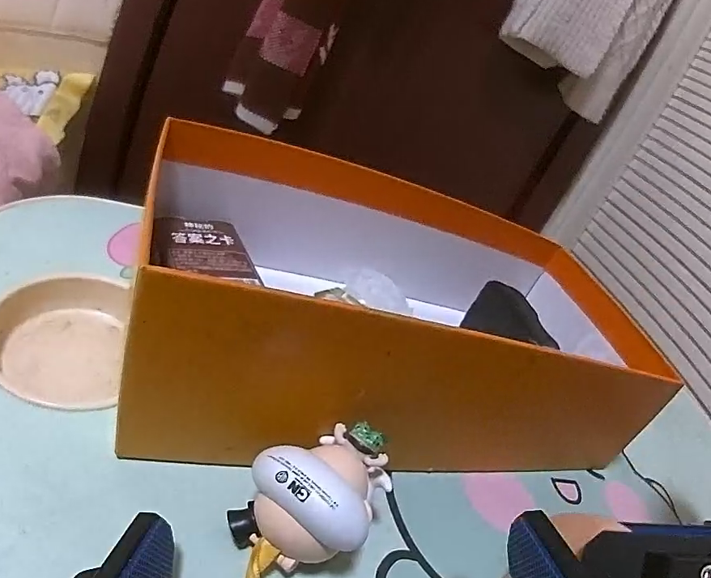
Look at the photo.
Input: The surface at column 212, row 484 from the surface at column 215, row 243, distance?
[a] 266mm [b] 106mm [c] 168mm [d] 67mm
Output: b
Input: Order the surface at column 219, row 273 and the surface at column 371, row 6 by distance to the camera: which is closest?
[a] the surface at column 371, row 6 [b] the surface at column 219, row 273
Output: b
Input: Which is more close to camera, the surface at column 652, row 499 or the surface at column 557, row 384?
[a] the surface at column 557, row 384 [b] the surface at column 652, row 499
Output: a
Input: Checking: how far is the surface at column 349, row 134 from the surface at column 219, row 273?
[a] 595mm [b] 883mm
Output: a
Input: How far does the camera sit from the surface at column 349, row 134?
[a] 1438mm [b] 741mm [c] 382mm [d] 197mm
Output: b
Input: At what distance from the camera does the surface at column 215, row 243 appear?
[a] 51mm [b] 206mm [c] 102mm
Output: b
